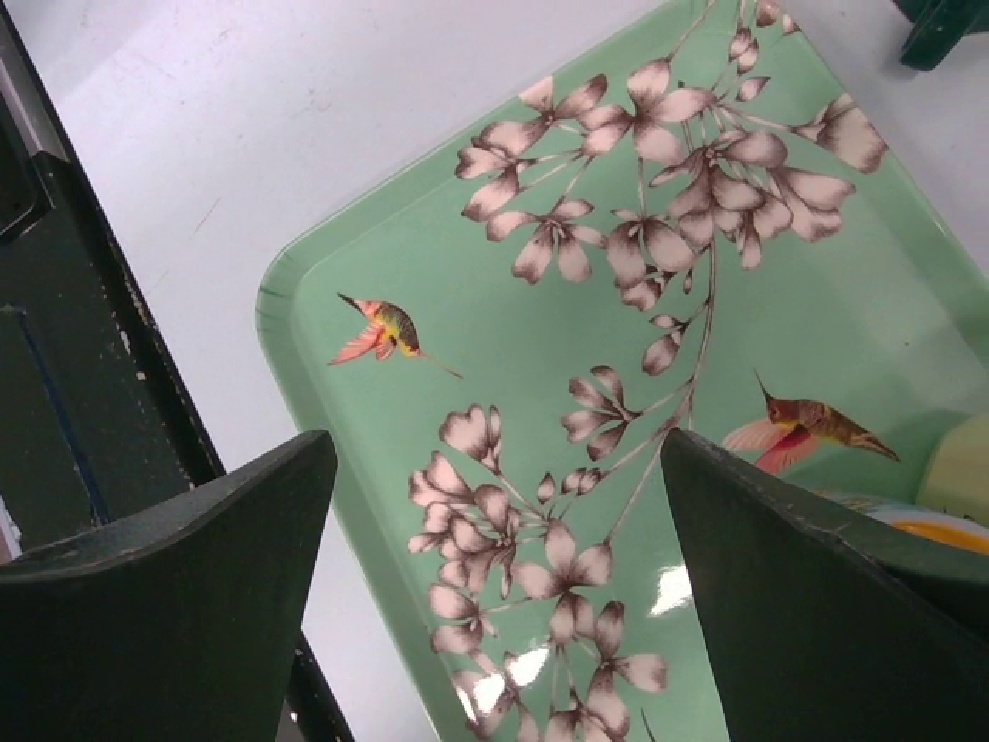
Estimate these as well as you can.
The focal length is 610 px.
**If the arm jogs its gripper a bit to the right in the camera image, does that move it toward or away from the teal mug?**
Toward

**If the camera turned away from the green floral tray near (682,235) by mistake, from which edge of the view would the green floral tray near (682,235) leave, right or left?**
Right

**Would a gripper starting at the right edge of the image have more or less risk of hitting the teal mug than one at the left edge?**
More

